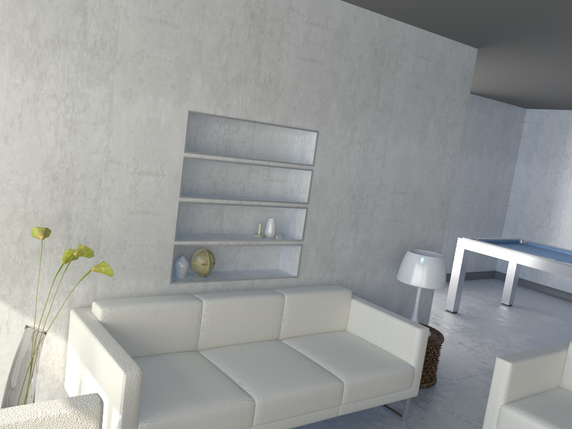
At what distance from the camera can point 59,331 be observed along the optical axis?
109 inches

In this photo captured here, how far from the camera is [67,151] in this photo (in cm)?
262

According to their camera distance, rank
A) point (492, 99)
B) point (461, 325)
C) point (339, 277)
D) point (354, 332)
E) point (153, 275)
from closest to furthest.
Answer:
point (153, 275) → point (354, 332) → point (339, 277) → point (461, 325) → point (492, 99)

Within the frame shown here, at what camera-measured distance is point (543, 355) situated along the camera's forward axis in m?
3.02

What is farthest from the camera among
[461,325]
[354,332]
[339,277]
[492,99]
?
[492,99]

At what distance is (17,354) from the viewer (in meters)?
2.23

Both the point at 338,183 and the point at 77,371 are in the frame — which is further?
the point at 338,183

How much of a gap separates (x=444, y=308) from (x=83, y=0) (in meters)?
4.83

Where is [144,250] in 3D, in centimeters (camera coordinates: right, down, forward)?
(-78, 20, 295)

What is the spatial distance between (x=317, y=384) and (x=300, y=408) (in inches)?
6.1

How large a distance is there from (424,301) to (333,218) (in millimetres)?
1332

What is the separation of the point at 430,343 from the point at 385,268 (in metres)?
0.68

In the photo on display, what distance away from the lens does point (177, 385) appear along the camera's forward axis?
99.1 inches

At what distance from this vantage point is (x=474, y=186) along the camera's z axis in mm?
7355

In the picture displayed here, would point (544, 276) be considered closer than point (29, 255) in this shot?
No

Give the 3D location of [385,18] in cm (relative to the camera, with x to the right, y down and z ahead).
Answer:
(67, -133, 367)

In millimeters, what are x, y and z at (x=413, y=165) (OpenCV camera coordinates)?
(972, -369, 4117)

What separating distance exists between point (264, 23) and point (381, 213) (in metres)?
1.63

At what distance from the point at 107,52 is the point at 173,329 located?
1.46 meters

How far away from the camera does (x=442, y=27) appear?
376 centimetres

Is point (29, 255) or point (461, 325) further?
point (461, 325)

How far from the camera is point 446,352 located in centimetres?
459

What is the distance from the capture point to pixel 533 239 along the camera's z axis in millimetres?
7604
